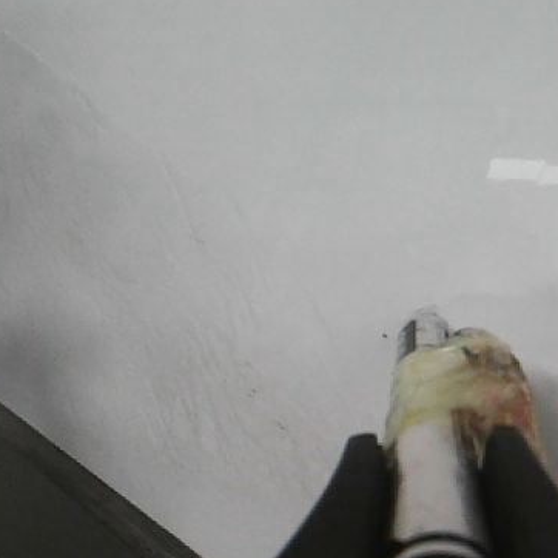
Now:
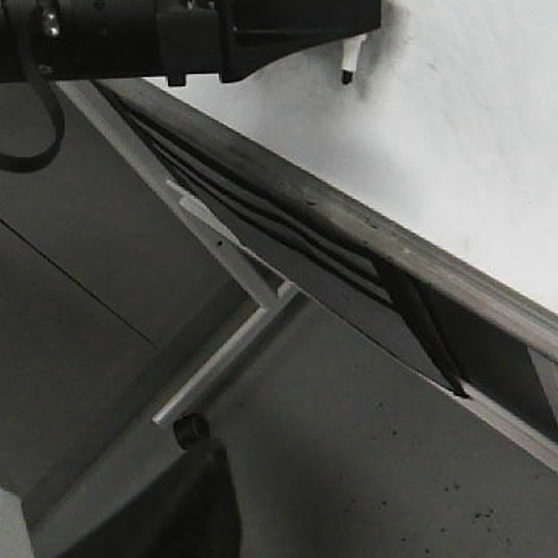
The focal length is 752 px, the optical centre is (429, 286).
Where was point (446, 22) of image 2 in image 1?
[286, 368]
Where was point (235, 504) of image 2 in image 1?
on the gripper
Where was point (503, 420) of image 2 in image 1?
out of view
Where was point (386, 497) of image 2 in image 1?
out of view
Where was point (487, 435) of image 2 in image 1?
out of view
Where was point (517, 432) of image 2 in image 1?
out of view
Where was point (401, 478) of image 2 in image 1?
out of view
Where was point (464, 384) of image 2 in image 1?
out of view
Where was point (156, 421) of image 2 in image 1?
out of view
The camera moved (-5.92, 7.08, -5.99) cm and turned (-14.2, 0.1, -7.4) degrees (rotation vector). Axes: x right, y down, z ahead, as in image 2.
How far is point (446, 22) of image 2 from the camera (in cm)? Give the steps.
Match in image 1: (286, 368)
Lens distortion: small
With the camera's turn undone = (286, 368) rotated by (14.2, -0.1, 7.4) degrees = (286, 162)
Parallax in x = 286 - 446 = -160 px
Pixels from centre = 286 - 429 = -143 px
Depth = (focal length * move right - pixels from centre * move ahead) / parallax = (752 * (-5.92) - (-143) * (-5.99)) / (-160) = (-4451.84 - 856.57) / (-160) = -5308.41 / (-160) = 33.2 cm
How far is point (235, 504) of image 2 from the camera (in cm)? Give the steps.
Match in image 1: it moves with the camera, so can't triangulate
Depth: about 11.0 cm
